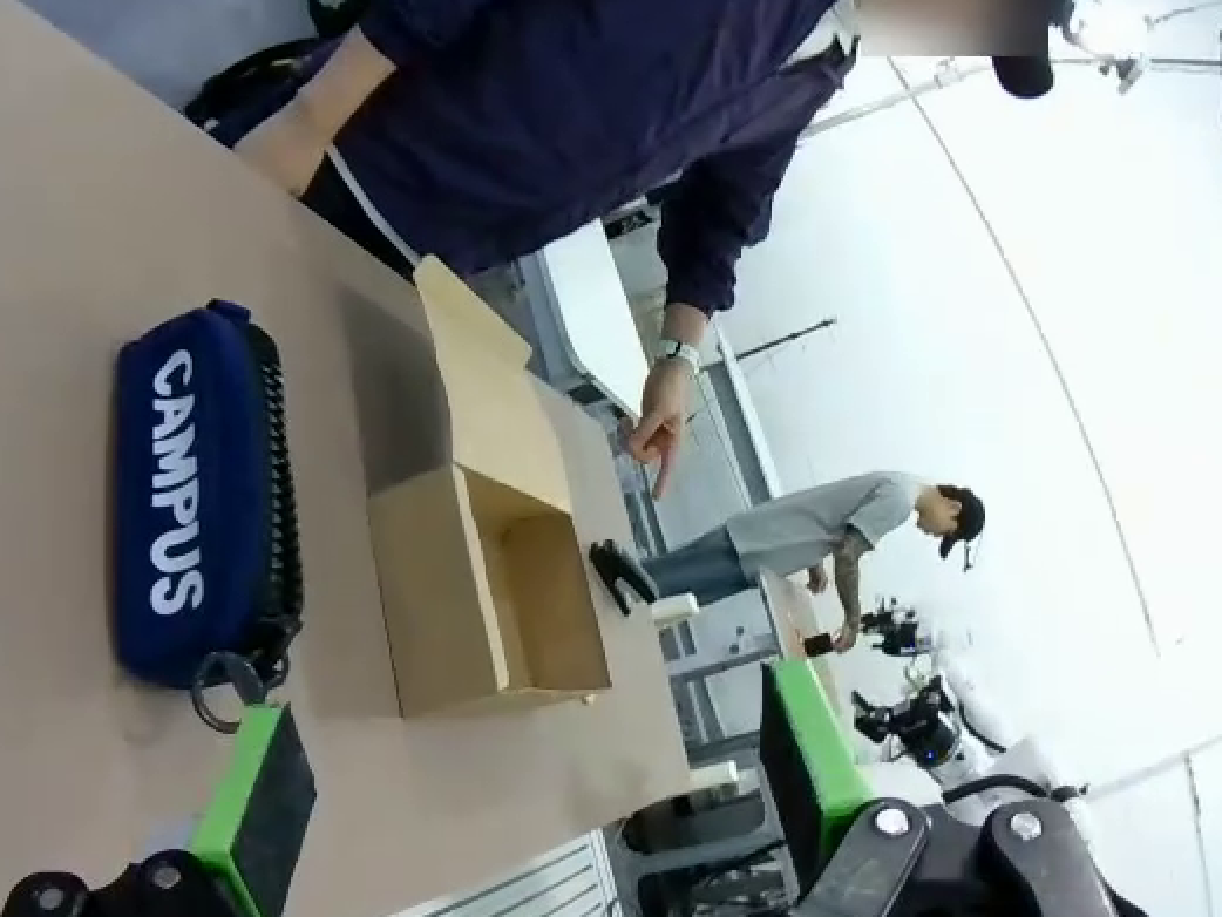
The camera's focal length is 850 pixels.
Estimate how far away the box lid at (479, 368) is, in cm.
80.5
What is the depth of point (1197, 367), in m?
3.413
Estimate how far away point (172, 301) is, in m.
0.539
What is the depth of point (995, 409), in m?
3.975
